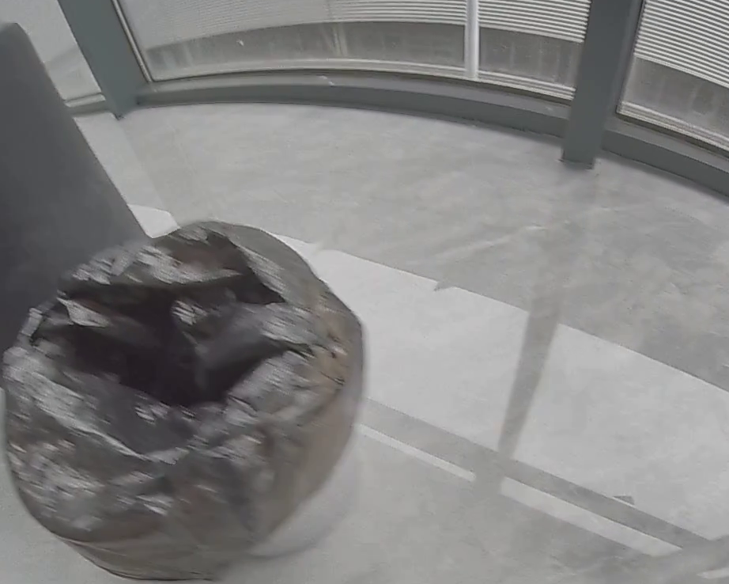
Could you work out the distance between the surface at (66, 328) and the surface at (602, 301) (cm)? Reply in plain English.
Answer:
The segment joining the surface at (66, 328) and the surface at (602, 301) has a length of 57.7 centimetres.
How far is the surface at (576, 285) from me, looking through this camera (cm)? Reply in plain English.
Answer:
Seen from the camera, the surface at (576, 285) lies at a depth of 51.6 centimetres.
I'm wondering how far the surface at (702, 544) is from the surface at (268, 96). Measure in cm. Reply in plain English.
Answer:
The distance of the surface at (268, 96) from the surface at (702, 544) is about 130.6 centimetres.
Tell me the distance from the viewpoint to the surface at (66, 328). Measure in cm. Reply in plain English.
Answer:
Along the camera's viewing axis, the surface at (66, 328) is 27.7 centimetres out.
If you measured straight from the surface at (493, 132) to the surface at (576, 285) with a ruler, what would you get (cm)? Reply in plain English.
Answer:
The actual distance between the surface at (493, 132) and the surface at (576, 285) is close to 44.4 centimetres.
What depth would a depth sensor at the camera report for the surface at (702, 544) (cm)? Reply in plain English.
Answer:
From where the picture was taken, the surface at (702, 544) is about 26.7 centimetres away.
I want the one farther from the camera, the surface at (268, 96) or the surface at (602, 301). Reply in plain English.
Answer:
Looking at the surface at (268, 96) and the surface at (602, 301), the one further back is the surface at (268, 96).
